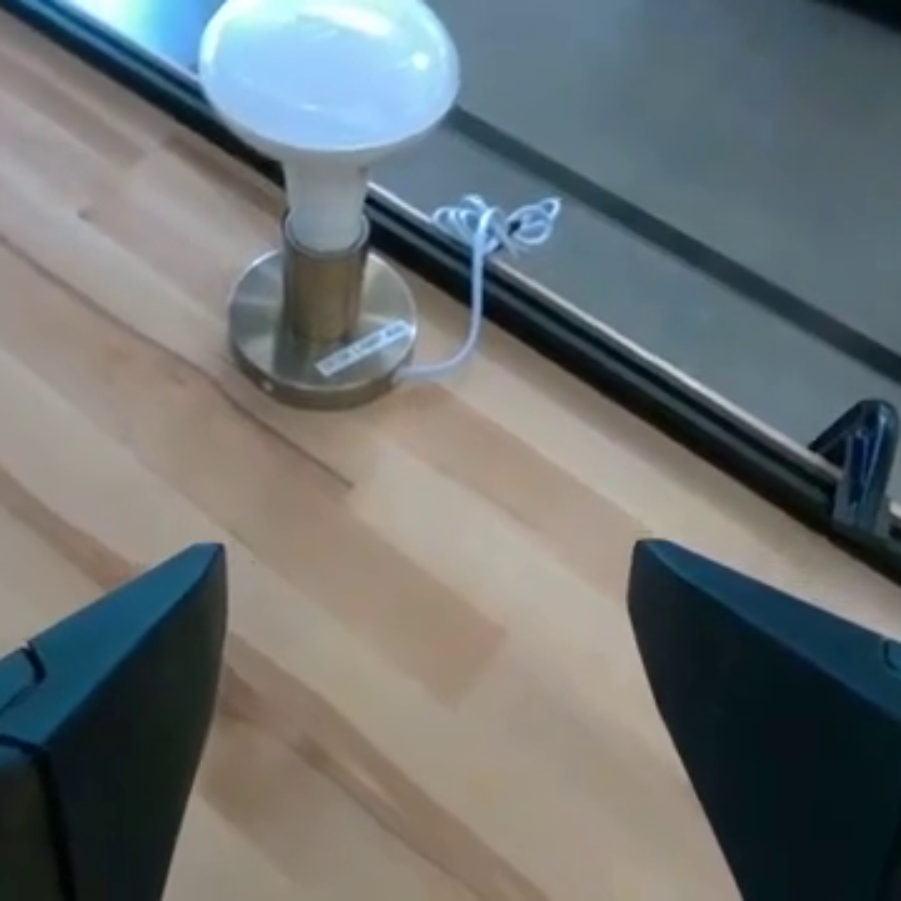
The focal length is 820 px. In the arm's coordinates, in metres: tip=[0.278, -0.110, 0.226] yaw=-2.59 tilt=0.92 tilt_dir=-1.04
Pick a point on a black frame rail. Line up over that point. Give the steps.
Black frame rail: pixel (839, 504)
Going straight down, the gripper lands at: (384, 825)
Error right in the image ~ 0.211 m
Error up in the image ~ 0.133 m
Image right, in the arm's axes = (cos(yaw), sin(yaw)) = (cos(-2.59), sin(-2.59)) = (-0.852, -0.524)
Image up, in the arm's axes = (-sin(yaw), cos(yaw)) = (0.524, -0.852)
Move = error right * image right + error up * image up = 0.211 * (-0.852, -0.524) + 0.133 * (0.524, -0.852) = (-0.110, -0.224) m
New position = tip + move = (0.278, -0.110) + (-0.110, -0.224) = (0.168, -0.334) m
Length of the move = sqrt((-0.110)**2 + (-0.224)**2) = 0.250 m
Lined up before the move (within 0.02 m)? 0.250 >= 0.02, so no
